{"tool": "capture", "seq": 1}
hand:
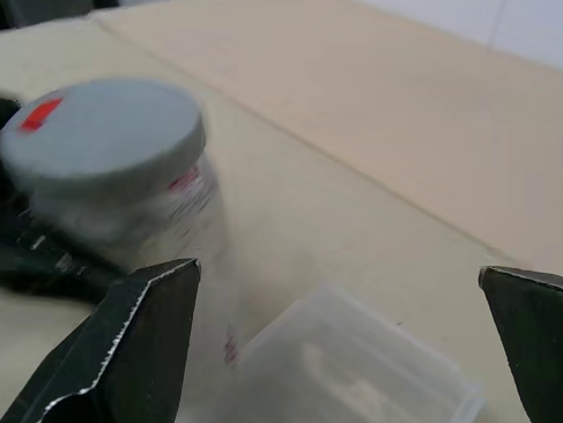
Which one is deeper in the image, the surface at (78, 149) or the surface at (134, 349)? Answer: The surface at (78, 149).
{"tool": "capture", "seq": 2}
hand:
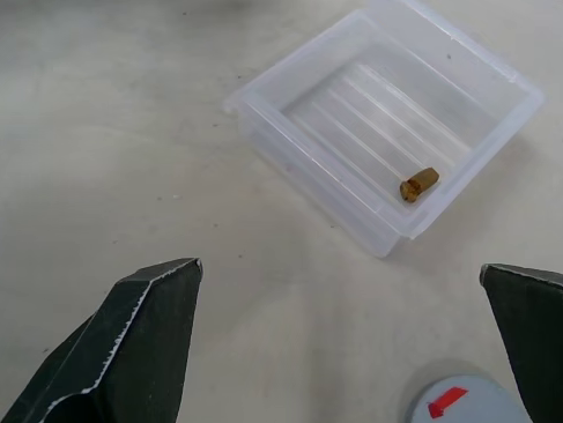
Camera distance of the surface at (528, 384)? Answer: 8.2 cm.
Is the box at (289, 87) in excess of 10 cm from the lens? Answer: Yep.
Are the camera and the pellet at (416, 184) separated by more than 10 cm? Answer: Yep.
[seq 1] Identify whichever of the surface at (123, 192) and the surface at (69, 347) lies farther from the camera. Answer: The surface at (123, 192).
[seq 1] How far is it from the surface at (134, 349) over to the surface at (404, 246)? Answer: 26.3 cm.
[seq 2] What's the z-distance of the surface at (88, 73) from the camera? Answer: 24.1 cm.
